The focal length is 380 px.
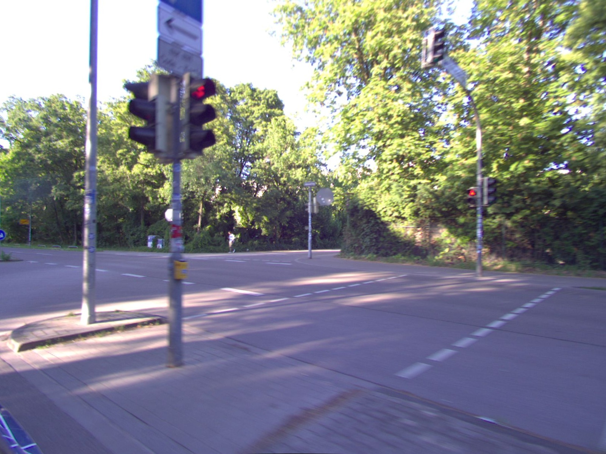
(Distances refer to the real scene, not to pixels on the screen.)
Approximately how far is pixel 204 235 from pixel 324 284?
21114 millimetres

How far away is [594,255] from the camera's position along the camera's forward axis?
13101 mm

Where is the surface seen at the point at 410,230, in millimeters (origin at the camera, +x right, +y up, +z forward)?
(4880, -134, 17204)

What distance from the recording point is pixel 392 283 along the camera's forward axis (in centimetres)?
1138

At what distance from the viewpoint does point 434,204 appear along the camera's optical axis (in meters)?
16.2

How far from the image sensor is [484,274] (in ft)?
46.4

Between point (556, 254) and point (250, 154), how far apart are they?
83.1 ft

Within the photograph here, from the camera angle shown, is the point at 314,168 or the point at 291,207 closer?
the point at 314,168

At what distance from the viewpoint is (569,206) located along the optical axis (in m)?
12.9

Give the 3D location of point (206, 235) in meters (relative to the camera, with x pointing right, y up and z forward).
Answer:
(-7.80, -0.70, 30.48)

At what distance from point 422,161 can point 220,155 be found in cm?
1719

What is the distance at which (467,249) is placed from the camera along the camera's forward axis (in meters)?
16.0

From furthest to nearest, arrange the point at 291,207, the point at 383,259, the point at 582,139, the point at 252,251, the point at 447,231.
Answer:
the point at 291,207, the point at 252,251, the point at 383,259, the point at 447,231, the point at 582,139

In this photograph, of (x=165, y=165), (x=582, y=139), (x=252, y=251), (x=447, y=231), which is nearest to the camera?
(x=165, y=165)

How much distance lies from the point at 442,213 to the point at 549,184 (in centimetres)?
402

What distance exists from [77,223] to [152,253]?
1666cm

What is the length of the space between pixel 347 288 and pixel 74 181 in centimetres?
3827

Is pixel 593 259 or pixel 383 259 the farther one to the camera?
pixel 383 259

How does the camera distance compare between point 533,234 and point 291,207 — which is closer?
point 533,234

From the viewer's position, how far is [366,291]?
389 inches

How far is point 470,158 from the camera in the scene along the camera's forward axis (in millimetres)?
15204

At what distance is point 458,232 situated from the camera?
1571 centimetres

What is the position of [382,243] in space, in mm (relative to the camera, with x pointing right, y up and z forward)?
(3821, -742, 18158)
